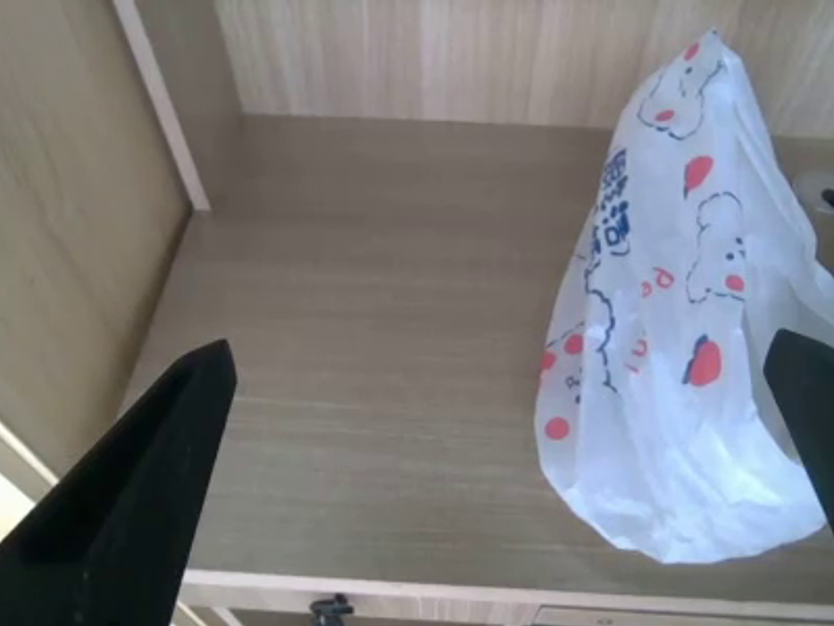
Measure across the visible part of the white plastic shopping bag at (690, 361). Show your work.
Actual span ~ 27.3 cm
Opposite edges: (601, 183), (781, 543)
Apparent span = sqrt((781 - 601)**2 + (543 - 183)**2) = 402 px
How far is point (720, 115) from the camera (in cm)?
44.5
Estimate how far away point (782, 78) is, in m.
0.632
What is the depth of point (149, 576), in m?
0.093
